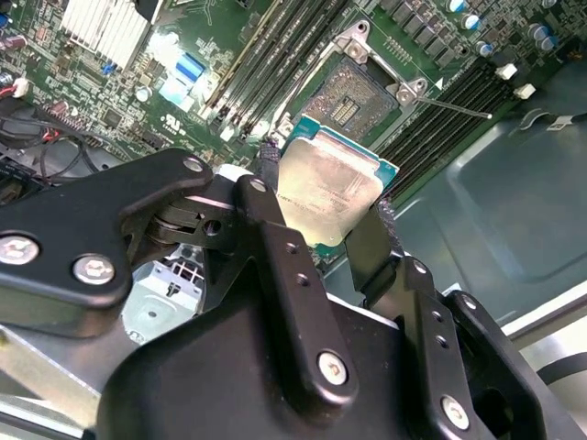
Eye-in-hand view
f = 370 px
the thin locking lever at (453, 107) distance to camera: 25 cm
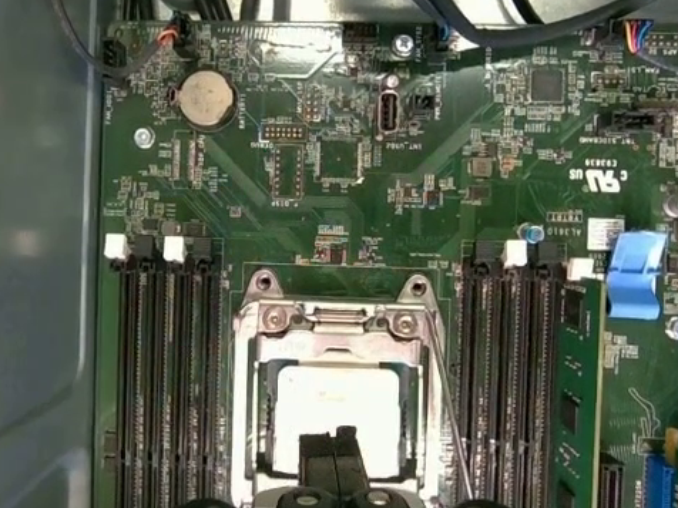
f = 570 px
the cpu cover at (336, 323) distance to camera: 20 cm
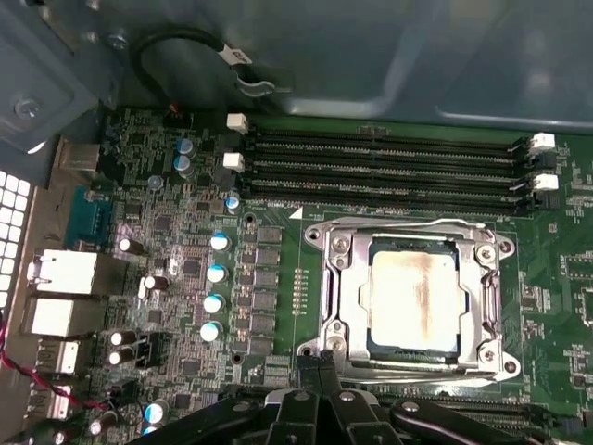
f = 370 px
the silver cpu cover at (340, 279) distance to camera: 17 cm
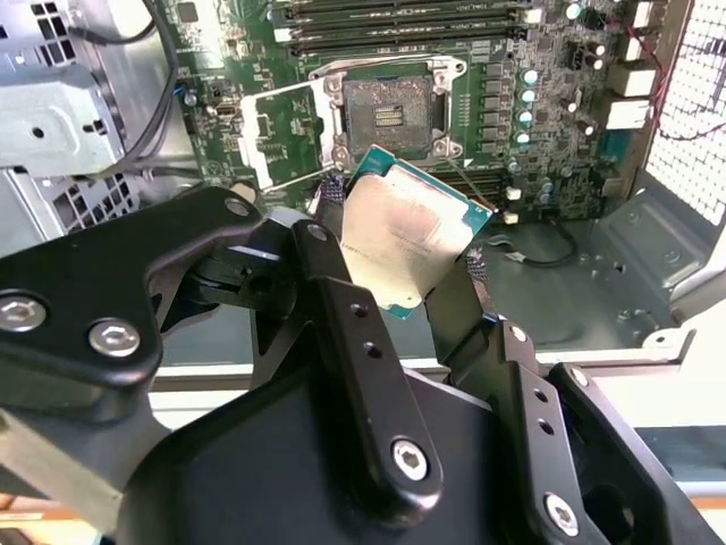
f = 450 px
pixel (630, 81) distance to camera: 27 cm
